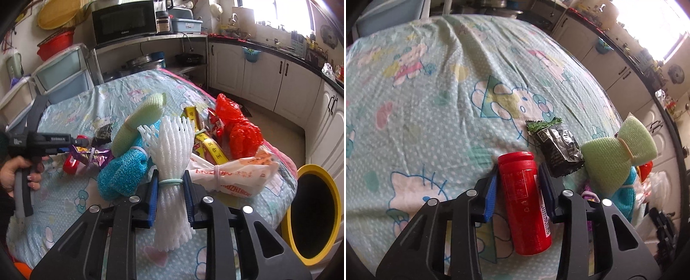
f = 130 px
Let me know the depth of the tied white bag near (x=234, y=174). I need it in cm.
14.0 centimeters
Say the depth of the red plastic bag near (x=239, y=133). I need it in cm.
18.1 centimeters
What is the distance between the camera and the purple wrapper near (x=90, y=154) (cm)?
19.6 centimeters
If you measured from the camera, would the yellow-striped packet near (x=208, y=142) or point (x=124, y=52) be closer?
The yellow-striped packet near (x=208, y=142)
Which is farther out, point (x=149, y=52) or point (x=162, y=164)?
Point (x=149, y=52)
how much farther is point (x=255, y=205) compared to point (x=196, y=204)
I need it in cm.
6.6 centimeters
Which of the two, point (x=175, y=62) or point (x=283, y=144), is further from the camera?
Point (x=175, y=62)
